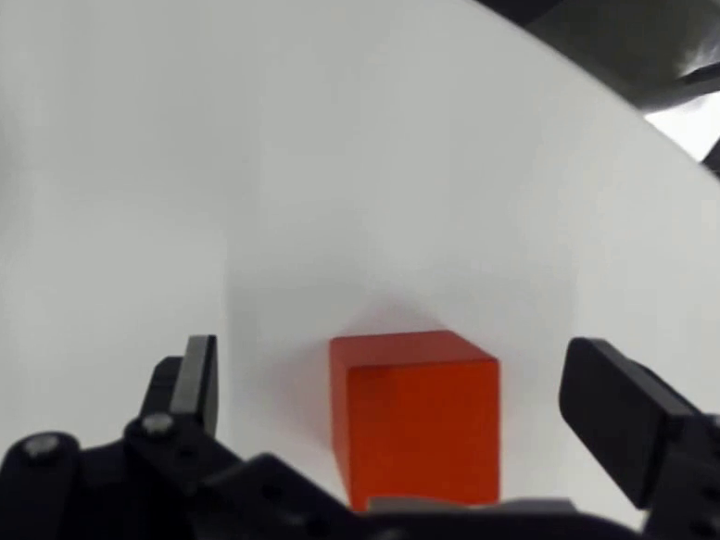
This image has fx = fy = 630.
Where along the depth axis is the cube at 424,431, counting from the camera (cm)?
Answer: 21.0
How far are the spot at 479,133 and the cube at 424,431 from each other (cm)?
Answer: 11.5
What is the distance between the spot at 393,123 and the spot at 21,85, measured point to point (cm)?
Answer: 14.1
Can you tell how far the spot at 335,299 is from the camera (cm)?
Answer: 25.1
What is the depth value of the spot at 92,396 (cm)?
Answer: 23.9
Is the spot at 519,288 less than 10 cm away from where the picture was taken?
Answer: Nope.
